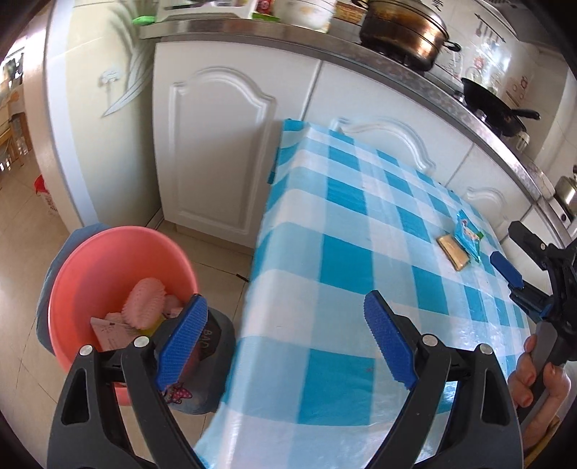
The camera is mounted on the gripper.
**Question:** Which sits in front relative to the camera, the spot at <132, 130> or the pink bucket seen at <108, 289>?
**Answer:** the pink bucket seen at <108, 289>

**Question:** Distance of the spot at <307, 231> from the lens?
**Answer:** ~21.0 centimetres

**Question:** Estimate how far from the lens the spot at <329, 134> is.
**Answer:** ~41.1 centimetres

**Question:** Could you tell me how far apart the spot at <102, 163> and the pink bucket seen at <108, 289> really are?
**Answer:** ~38.4 centimetres

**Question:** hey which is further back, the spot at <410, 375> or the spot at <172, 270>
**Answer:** the spot at <172, 270>

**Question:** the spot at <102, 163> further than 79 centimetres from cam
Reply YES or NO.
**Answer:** NO

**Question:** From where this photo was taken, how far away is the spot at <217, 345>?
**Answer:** ~39.0 centimetres

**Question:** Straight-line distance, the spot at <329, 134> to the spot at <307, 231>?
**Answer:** ~29.3 centimetres

